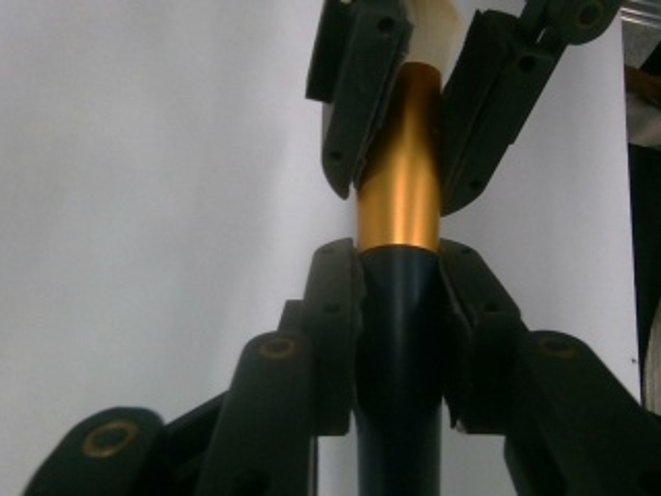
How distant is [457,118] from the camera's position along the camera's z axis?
92mm

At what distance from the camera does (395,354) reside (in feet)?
0.26

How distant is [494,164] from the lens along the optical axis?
95mm

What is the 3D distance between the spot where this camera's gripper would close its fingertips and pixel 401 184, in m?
0.04

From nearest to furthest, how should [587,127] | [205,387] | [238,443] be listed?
[238,443], [205,387], [587,127]

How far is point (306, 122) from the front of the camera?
18.6cm

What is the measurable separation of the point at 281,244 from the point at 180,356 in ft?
0.17

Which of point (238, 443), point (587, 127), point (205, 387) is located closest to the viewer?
point (238, 443)

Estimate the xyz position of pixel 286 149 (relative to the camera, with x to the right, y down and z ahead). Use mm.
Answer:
(-18, -39, 181)

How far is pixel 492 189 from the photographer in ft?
0.61

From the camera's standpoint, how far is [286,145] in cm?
18.2

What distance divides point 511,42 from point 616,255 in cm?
14.3

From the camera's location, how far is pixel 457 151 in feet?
0.30

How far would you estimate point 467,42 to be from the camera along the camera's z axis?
9.6 centimetres

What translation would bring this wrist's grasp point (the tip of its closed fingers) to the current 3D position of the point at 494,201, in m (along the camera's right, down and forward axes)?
(0.055, -0.027, 0.073)

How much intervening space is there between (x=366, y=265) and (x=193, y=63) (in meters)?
0.14

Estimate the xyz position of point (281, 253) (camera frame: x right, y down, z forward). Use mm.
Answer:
(-18, 2, 170)

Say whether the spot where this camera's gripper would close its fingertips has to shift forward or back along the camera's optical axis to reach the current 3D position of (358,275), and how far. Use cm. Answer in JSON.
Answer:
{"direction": "back", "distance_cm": 2.5}

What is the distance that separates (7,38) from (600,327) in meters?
0.26

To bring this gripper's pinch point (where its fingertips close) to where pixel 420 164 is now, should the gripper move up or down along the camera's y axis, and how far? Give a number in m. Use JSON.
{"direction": "up", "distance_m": 0.023}

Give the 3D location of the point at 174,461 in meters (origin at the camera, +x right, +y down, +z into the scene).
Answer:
(-0.021, 0.029, 0.062)

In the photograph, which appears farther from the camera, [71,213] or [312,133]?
[312,133]

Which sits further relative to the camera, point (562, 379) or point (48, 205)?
point (48, 205)

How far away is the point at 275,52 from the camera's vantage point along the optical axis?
193mm

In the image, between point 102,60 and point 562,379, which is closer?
point 562,379

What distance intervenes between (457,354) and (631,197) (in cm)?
27.6

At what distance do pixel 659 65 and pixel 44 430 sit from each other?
0.49 m
